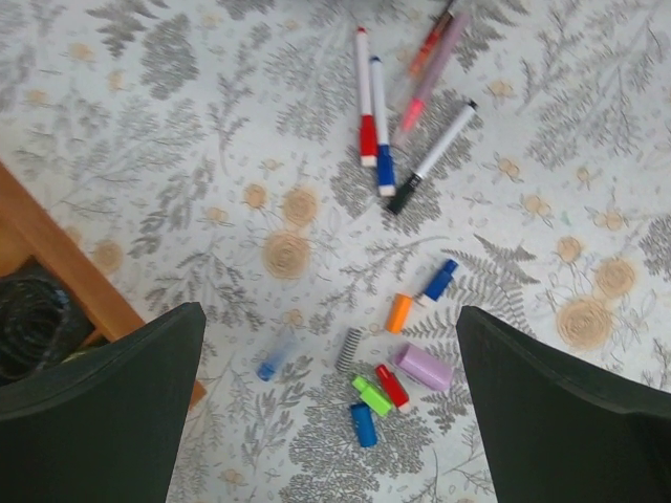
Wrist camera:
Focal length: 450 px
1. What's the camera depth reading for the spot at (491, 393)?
4.6 inches
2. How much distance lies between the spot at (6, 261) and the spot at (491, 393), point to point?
17.3 inches
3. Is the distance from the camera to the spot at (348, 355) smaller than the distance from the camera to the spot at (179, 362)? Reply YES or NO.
NO
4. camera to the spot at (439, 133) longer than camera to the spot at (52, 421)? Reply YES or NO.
YES
